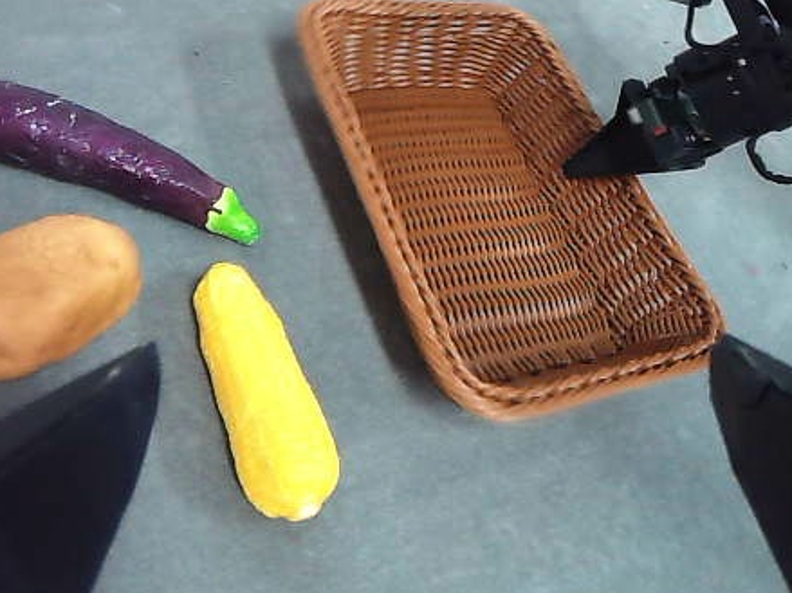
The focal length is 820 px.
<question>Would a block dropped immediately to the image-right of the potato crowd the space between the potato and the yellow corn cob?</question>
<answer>yes</answer>
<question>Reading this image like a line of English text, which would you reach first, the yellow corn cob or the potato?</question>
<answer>the potato</answer>
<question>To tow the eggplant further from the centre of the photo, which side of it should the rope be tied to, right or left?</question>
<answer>left</answer>
